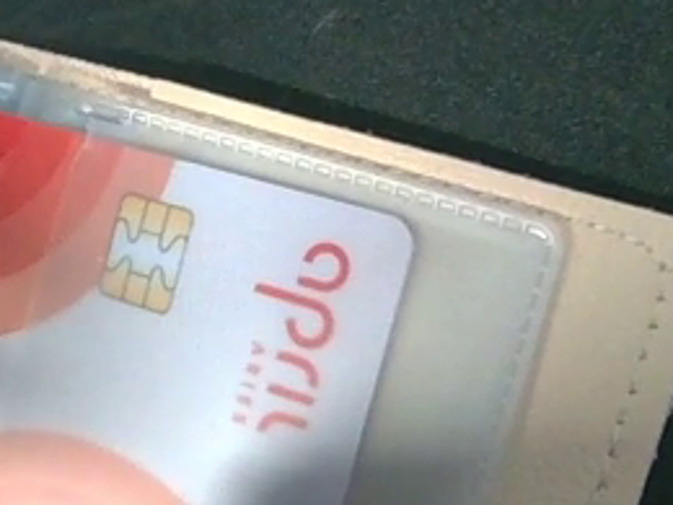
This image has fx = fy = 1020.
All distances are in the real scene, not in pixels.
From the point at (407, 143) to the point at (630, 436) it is 3.5 centimetres.
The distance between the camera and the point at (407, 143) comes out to 10.4 centimetres.
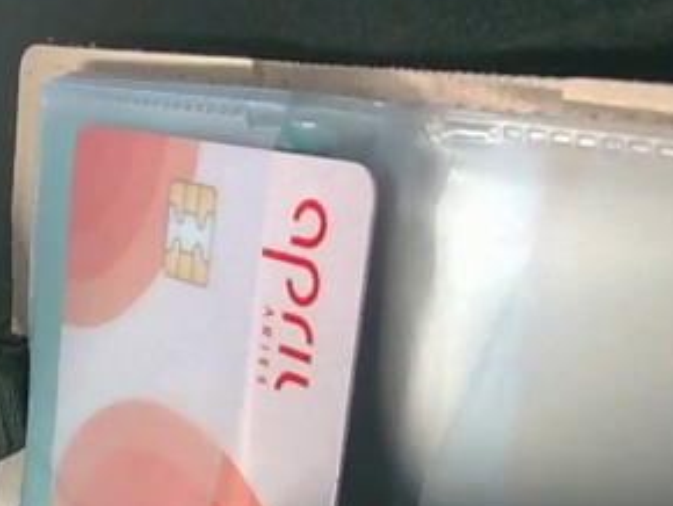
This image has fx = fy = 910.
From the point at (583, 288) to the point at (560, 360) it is 0.6 centimetres.
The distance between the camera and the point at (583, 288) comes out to 7.8 centimetres.
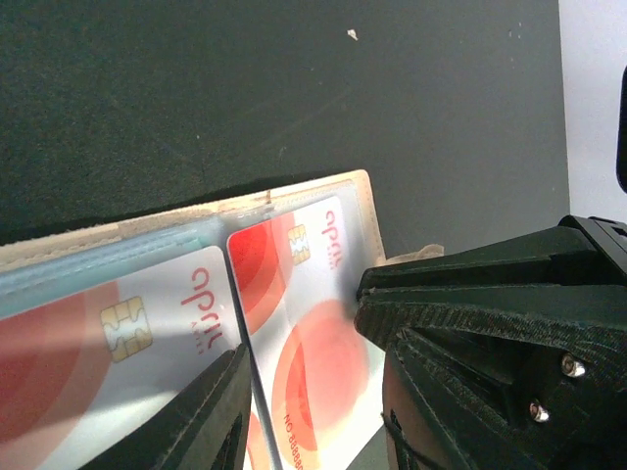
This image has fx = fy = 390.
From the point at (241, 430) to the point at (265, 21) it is 11.6 centimetres.
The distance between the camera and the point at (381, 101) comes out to 16.9 centimetres.
